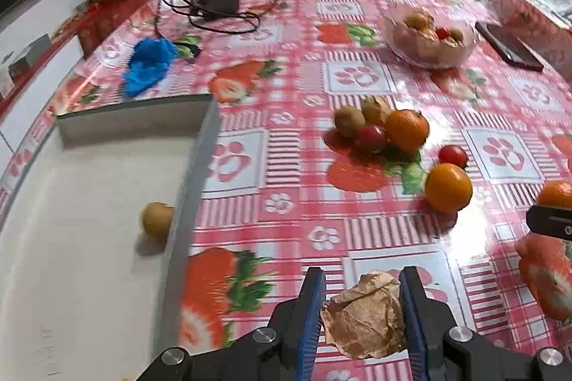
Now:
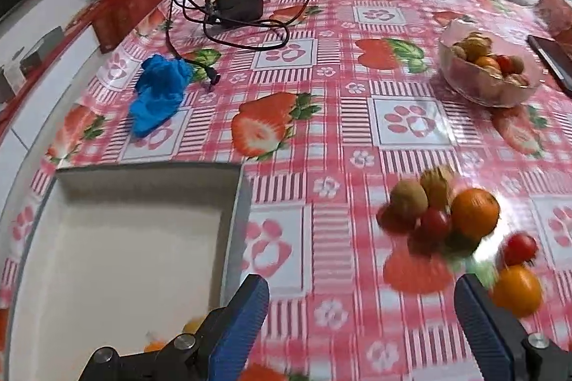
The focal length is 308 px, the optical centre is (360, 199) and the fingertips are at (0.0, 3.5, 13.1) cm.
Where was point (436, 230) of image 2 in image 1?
[371, 140]
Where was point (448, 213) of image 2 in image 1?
[383, 128]
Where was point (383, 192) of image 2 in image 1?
[330, 122]
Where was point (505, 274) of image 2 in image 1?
[433, 168]
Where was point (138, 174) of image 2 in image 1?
[128, 114]
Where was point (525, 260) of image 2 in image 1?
[456, 164]
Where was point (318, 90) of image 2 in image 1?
[282, 58]
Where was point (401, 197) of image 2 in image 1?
[340, 117]
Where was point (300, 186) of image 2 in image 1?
[261, 118]
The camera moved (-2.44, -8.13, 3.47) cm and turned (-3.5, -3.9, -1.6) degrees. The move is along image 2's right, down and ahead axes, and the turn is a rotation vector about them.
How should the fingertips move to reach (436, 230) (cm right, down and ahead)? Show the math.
In image 1: (371, 140)
Lens distortion: small
Without the rotation = (371, 140) rotated by (3.5, 3.9, 1.6) degrees = (394, 121)
Parallax in y = 121 - 230 = -109 px
Pixels from centre = 121 - 199 = -78 px
Depth = (focal length * move down - pixels from centre * move ahead) / parallax = (308 * (-8.13) - (-78) * 3.47) / (-109) = (-2504.04 - (-270.66)) / (-109) = -2233.38 / (-109) = 20.5 cm
Right of the camera = (x - centre x) * depth / focal length = (436 - 360) * 20.5 / 308 = 5.1 cm
Down from the camera = (y - centre y) * depth / focal length = (230 - 199) * 20.5 / 308 = 2.1 cm
Offset = (right, down, depth) - fingertips = (5.1, 2.1, 20.5) - (0.0, 3.5, 13.1) = (5.1, -1.4, 7.4) cm
Between the fingers? no
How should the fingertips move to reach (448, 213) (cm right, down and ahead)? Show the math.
In image 1: (383, 128)
Lens distortion: small
Without the rotation = (383, 128) rotated by (3.5, 3.9, 1.6) degrees = (407, 108)
Parallax in y = 108 - 213 = -105 px
Pixels from centre = 108 - 199 = -91 px
Depth = (focal length * move down - pixels from centre * move ahead) / parallax = (308 * (-8.13) - (-91) * 3.47) / (-105) = (-2504.04 - (-315.77)) / (-105) = -2188.27 / (-105) = 20.8 cm
Right of the camera ≈ 6.1 cm
Down from the camera ≈ 0.9 cm
Offset = (right, down, depth) - fingertips = (6.1, 0.9, 20.8) - (0.0, 3.5, 13.1) = (6.1, -2.6, 7.7) cm
Between the fingers? no
